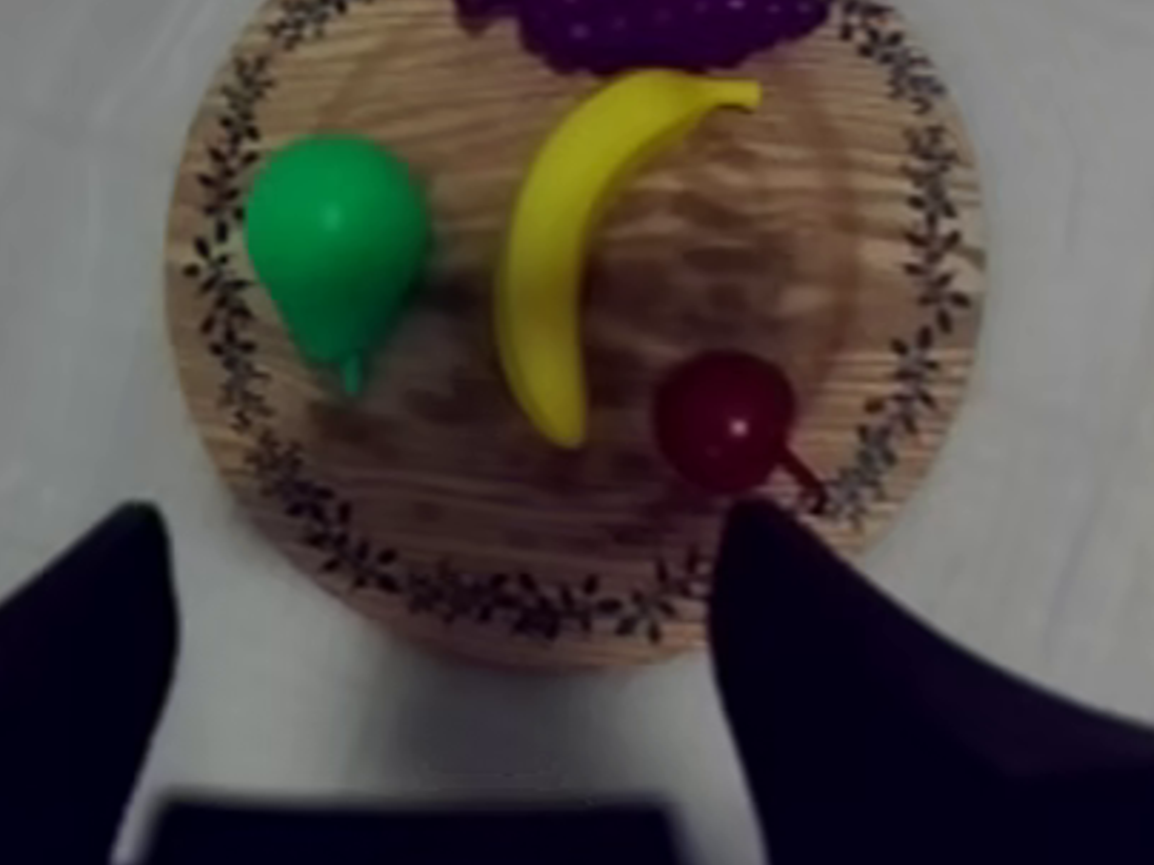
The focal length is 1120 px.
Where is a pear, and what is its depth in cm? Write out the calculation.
Pixel: (332, 241)
Endpoints: (282, 322), (384, 146)
Apparent span = √((384 - 282)² + (322 - 146)²) = 203 px
True span ≈ 6.9 cm
Depth = focal length × true span / apparent span = 1120 × 6.9 / 203 = 38.1 cm
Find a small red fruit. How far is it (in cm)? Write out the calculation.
Pixel: (729, 412)
Endpoints: (652, 422), (792, 427)
Apparent span = √((792 - 652)² + (427 - 422)²) = 140 px
True span ≈ 4.6 cm
Depth = focal length × true span / apparent span = 1120 × 4.6 / 140 = 36.8 cm
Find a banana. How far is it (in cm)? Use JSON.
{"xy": [575, 226], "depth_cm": 37.0}
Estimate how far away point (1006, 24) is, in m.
0.40
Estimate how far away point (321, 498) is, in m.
0.40
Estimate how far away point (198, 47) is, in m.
0.44
